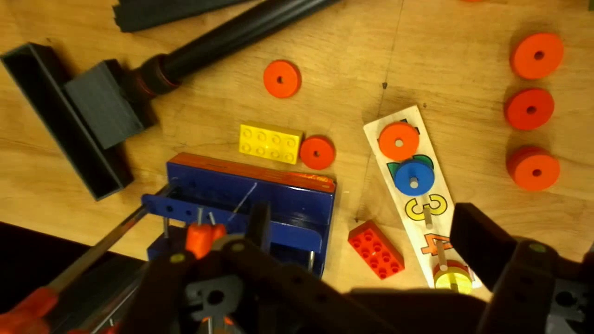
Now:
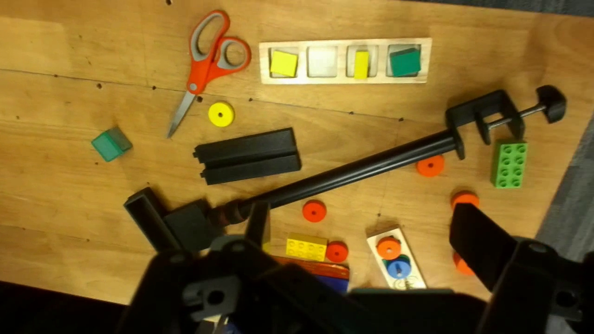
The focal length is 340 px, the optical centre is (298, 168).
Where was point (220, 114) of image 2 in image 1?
out of view
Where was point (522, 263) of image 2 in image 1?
on the gripper
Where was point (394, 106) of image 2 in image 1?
out of view
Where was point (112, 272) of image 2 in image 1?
[22, 184]
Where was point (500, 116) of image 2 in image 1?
out of view
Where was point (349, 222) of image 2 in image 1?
[336, 101]
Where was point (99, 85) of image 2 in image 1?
out of view
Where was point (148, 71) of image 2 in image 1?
out of view
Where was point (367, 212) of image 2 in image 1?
[365, 81]
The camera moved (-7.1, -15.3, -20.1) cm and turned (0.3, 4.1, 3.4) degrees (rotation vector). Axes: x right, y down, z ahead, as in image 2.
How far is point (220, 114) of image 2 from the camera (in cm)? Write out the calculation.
Match in image 1: out of view, so can't triangulate
Depth ≈ 49.5 cm
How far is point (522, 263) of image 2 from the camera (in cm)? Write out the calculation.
Match in image 1: it moves with the camera, so can't triangulate
Depth ≈ 10.2 cm
